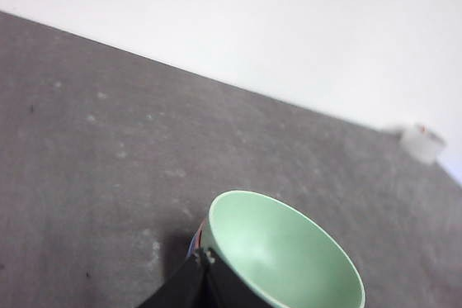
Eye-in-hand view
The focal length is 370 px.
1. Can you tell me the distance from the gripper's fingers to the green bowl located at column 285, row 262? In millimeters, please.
around 276 millimeters
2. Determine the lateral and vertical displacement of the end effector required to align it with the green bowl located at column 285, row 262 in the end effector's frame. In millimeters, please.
84 millimeters to the right, then 141 millimeters down
